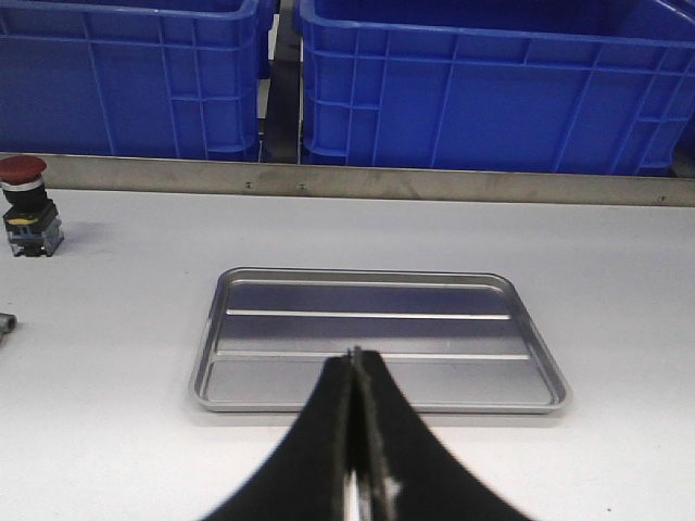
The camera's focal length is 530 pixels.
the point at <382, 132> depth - 22.0 inches.
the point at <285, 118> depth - 25.6 inches.
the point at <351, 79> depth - 20.4 inches.
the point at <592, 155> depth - 23.1 inches.
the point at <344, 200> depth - 22.7 inches.
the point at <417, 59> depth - 19.9 inches.
